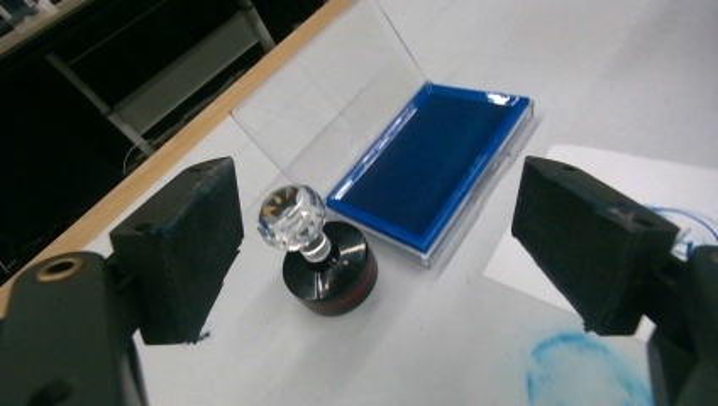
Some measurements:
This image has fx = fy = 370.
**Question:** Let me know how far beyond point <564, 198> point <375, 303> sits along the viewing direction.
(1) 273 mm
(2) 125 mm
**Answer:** 2

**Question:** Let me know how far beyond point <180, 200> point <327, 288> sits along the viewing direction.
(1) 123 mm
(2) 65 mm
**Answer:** 1

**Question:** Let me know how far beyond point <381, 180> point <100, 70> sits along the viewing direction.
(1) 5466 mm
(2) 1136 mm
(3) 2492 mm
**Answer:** 2

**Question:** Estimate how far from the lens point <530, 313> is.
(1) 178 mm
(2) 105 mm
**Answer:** 1

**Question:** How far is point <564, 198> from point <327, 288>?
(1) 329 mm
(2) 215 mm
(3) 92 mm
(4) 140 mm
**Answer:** 4

